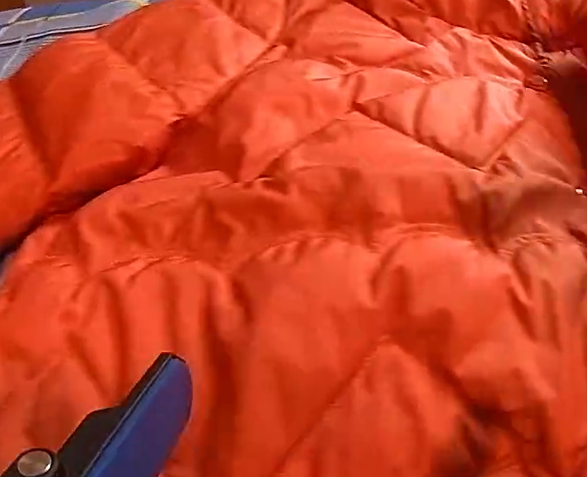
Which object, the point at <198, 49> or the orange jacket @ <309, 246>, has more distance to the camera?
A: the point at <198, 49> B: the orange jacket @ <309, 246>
A
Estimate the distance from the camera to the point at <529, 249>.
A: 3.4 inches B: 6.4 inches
B
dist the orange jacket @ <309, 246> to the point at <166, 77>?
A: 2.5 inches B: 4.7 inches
B
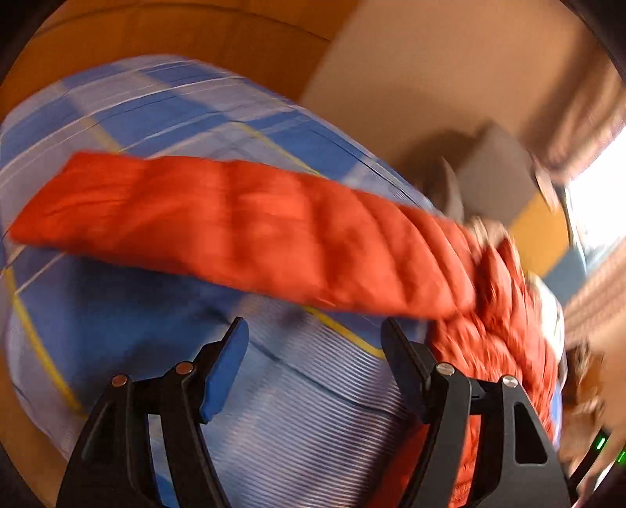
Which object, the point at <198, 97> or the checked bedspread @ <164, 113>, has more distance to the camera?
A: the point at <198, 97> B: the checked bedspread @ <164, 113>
A
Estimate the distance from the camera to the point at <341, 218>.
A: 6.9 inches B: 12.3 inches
A
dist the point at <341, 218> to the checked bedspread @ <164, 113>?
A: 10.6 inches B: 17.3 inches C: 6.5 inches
A
